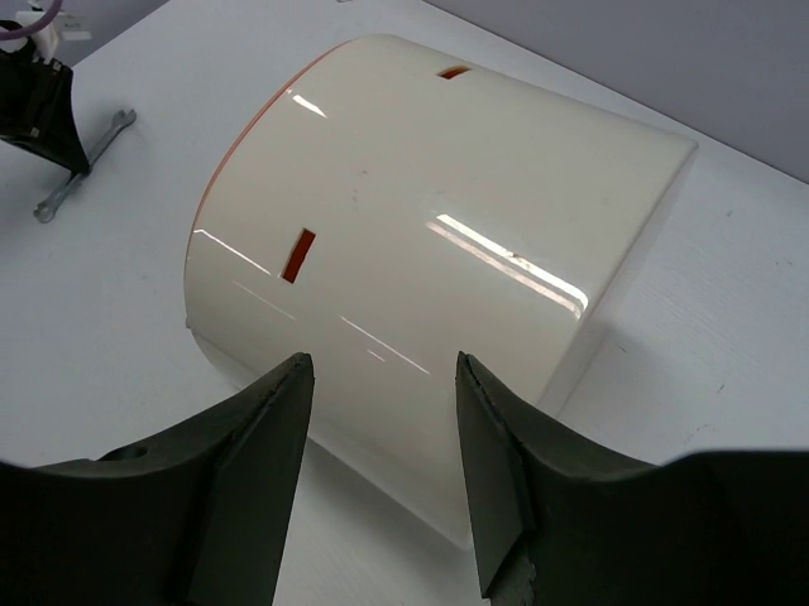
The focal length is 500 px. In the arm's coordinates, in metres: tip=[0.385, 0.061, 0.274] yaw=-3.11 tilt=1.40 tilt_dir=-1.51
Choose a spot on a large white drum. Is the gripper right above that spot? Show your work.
Large white drum: at (417, 207)
Going straight down, the gripper lands at: (405, 407)
Gap right in the image ≈ 0.009 m
Gap up in the image ≈ 0.068 m
Image right, in the arm's axes = (cos(yaw), sin(yaw)) = (cos(-3.11), sin(-3.11)) = (-1.000, -0.032)
Image up, in the arm's axes = (-sin(yaw), cos(yaw)) = (0.032, -1.000)
Move = gap right × image right + gap up × image up = 0.009 × (-1.000, -0.032) + 0.068 × (0.032, -1.000) = (-0.007, -0.068) m
Goal = tip + move = (0.385, 0.061) + (-0.007, -0.068) = (0.378, -0.007) m
Distance to move = √((-0.007)² + (-0.068)²) = 0.068 m
Lined up (within 0.02 m)? 0.068 ≥ 0.02, so no
